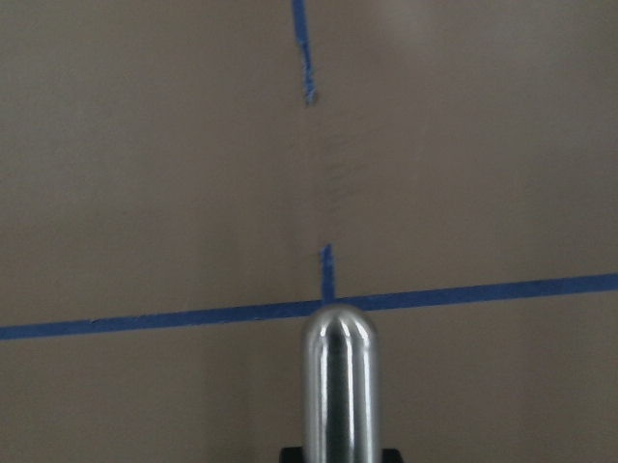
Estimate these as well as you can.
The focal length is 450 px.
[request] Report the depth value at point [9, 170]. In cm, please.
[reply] 35.4cm
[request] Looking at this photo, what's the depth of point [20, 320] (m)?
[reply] 0.322m
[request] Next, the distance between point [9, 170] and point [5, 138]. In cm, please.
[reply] 2.9cm
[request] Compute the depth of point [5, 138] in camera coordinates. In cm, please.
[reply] 36.2cm
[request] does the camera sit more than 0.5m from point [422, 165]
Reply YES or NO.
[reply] NO
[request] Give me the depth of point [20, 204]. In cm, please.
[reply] 34.5cm
